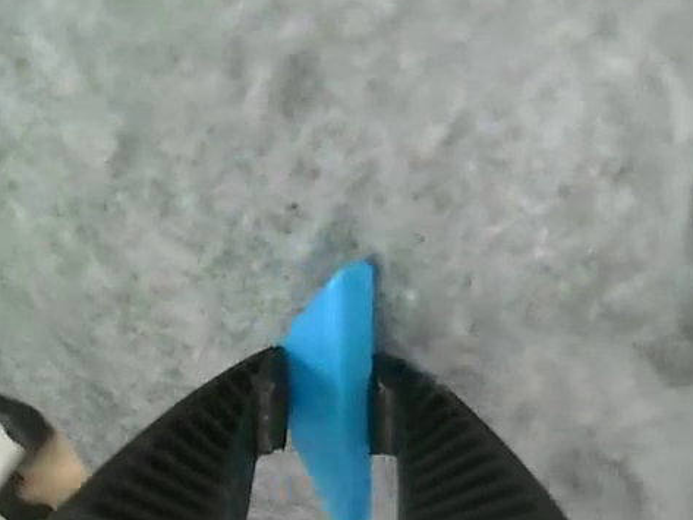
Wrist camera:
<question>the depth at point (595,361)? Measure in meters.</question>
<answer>0.117 meters</answer>
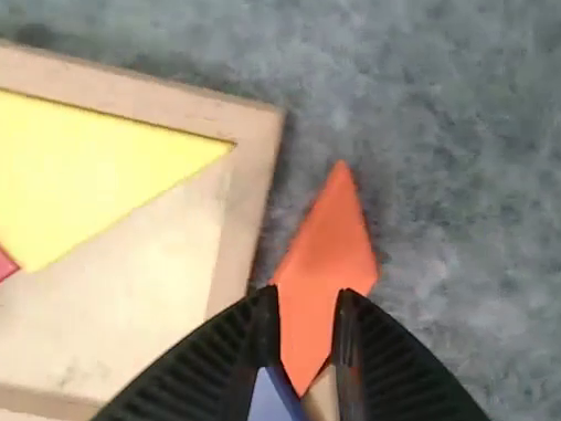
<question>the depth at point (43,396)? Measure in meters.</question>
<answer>0.172 meters</answer>
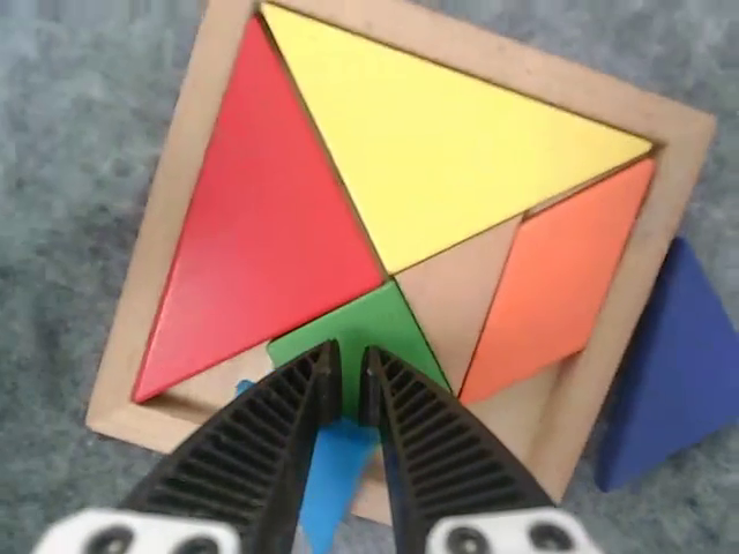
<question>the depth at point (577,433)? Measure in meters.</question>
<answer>0.134 meters</answer>
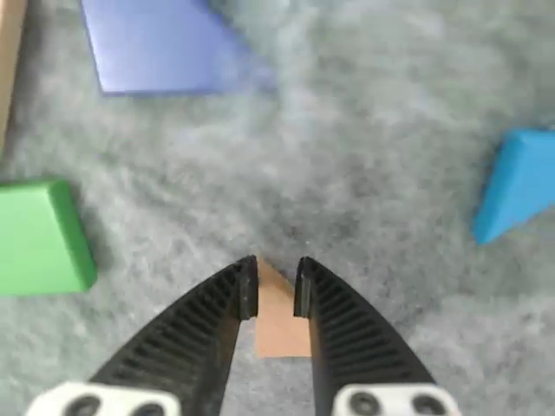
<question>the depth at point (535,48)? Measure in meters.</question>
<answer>0.106 meters</answer>
